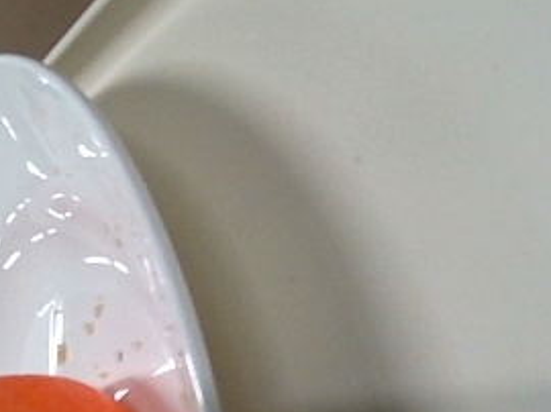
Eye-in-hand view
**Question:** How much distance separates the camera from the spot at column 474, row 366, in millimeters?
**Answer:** 128mm

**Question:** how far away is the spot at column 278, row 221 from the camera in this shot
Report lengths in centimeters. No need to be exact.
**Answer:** 17cm

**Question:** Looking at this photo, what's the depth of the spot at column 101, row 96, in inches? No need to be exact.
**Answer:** 9in

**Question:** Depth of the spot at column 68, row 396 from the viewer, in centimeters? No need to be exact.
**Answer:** 19cm

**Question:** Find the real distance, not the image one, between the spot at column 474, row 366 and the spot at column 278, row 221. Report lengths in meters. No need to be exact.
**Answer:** 0.06m

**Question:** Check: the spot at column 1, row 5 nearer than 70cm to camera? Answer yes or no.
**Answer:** yes

